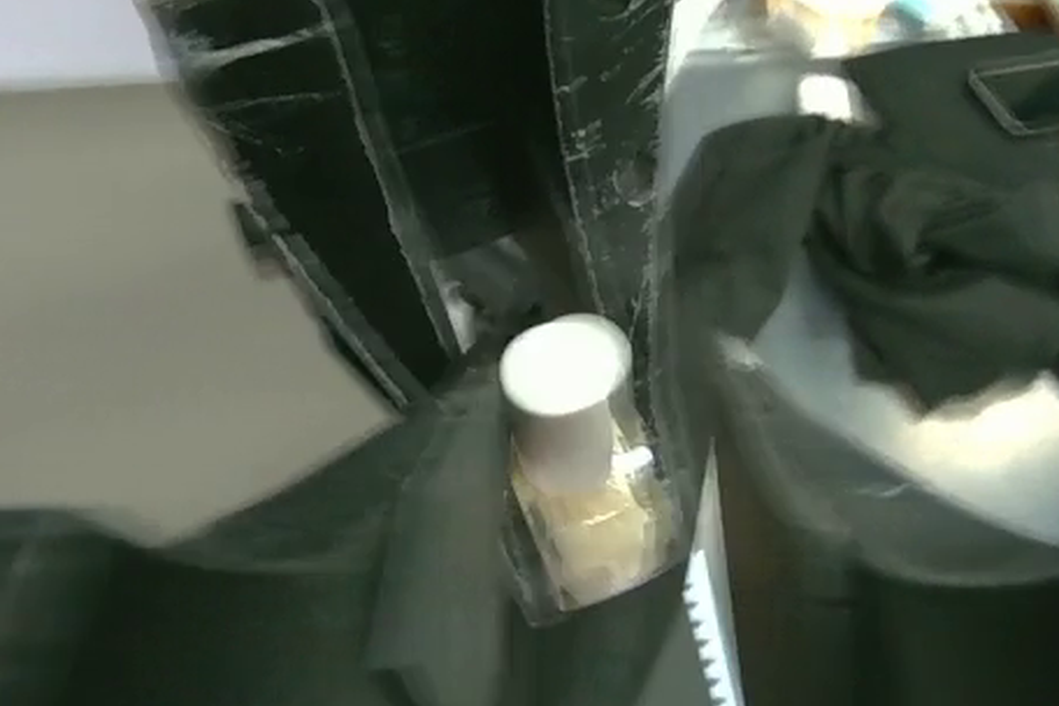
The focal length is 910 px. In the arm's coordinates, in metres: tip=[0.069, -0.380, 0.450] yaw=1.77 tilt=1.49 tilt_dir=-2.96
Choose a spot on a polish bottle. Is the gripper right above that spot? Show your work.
Polish bottle: at (579, 530)
Spot straight below the gripper: (605, 359)
Error right in the picture ≈ -0.001 m
Error up in the picture ≈ -0.022 m
Picture right, in the arm's axes = (cos(yaw), sin(yaw)) = (cos(1.77), sin(1.77)) = (-0.198, 0.980)
Picture up, in the arm's axes = (-sin(yaw), cos(yaw)) = (-0.980, -0.198)
Move = error right * picture right + error up * picture up = -0.001 * (-0.198, 0.980) + (-0.022) * (-0.980, -0.198) = (0.022, 0.003) m
New position = tip + move = (0.069, -0.380) + (0.022, 0.003) = (0.091, -0.377) m
Length of the move = sqrt(0.022^2 + 0.003^2) = 0.022 m
Lined up (within 0.02 m)? 0.022 >= 0.02, so no
